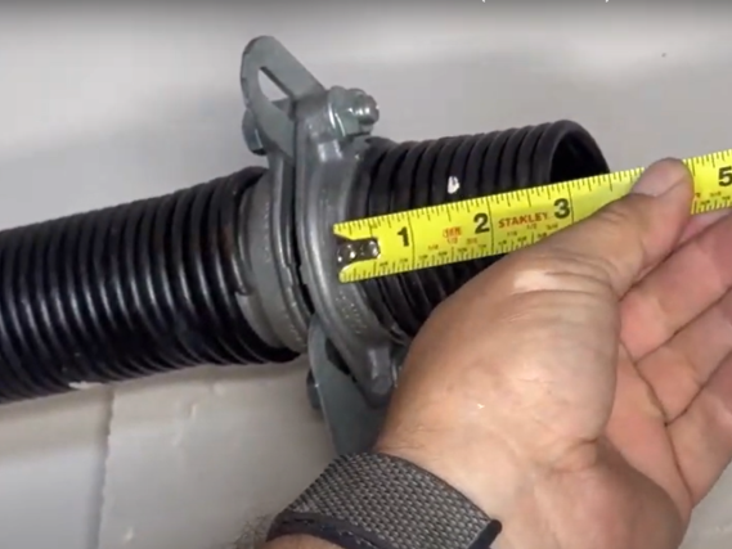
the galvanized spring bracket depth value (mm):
597
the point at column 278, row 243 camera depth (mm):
604
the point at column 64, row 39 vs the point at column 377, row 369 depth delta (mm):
154
